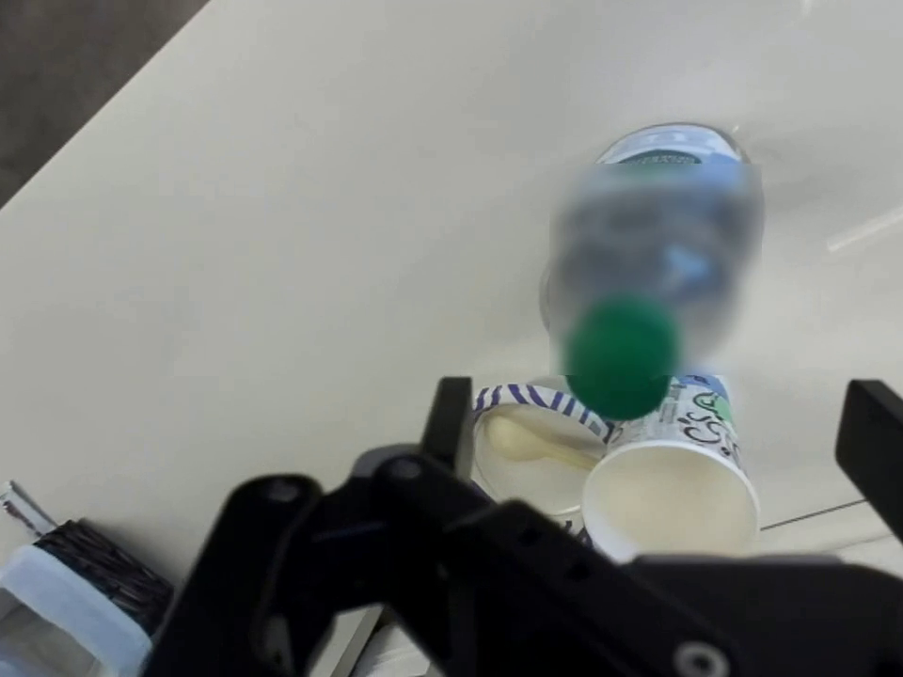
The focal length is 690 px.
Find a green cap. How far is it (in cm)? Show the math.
Pixel: (622, 344)
Endpoints: (564, 358), (677, 358)
Size in the image = 677 - 564 = 113 px
Physical size: about 2.9 cm
Depth = focal length * physical size / size in the image = 690 * 2.9 / 113 = 17.7 cm
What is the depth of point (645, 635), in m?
0.072
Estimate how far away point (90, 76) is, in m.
1.450
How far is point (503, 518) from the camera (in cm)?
9.5
